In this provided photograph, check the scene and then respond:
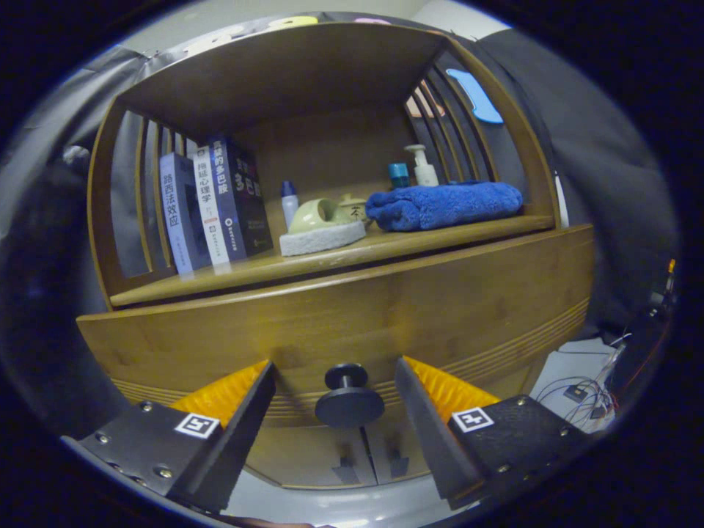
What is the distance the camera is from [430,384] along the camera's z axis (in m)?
0.11

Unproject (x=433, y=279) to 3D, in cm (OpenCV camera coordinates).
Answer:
(5.3, 1.1, 15.1)

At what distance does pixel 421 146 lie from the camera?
1.391 ft

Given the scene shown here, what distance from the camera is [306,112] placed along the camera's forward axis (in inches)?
18.53

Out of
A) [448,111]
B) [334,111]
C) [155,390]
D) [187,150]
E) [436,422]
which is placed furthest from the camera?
[334,111]

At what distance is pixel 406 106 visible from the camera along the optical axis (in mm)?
468

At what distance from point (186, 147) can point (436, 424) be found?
0.68 meters

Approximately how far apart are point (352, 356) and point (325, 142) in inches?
20.94

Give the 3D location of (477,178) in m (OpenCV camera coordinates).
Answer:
(0.208, -0.162, 0.332)

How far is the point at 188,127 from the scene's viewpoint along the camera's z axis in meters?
0.35

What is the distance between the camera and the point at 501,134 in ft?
1.85

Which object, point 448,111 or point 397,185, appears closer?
point 448,111

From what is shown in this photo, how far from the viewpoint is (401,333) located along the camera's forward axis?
152mm

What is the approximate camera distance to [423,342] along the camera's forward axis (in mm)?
155

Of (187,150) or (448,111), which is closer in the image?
(448,111)

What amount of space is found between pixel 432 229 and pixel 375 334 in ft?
0.46

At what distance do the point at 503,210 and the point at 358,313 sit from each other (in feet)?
0.72
